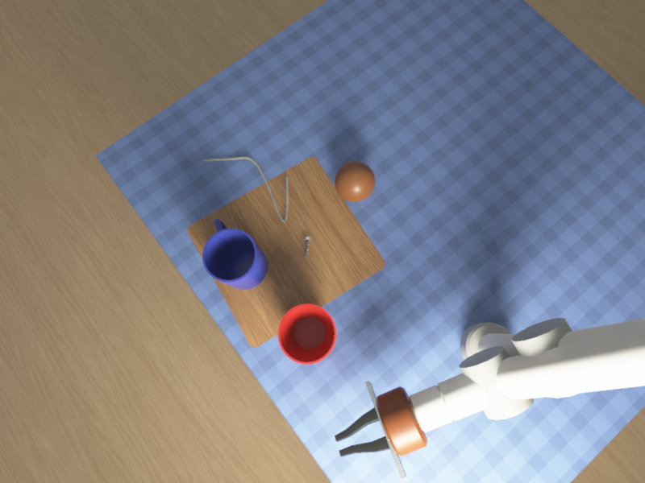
<question>I need to know if the spot at (243, 237) is closer than 1000 mm to the camera. Reply YES or NO.</question>
<answer>YES</answer>
<question>What's the camera's distance to the mug at (234, 258) in millimeters?</question>
<answer>663 mm</answer>
<question>Could you work out the distance between the ball at (355, 181) and the cup at (306, 334) in millimeters?</question>
<answer>276 mm</answer>
<question>I need the actual distance from the spot at (456, 380) to the mug at (234, 258), not the on-screen one. (Unit: millimeters)</question>
<answer>411 mm</answer>
<question>How far does the camera sit from the spot at (404, 449) in millimeters?</question>
<answer>461 mm</answer>
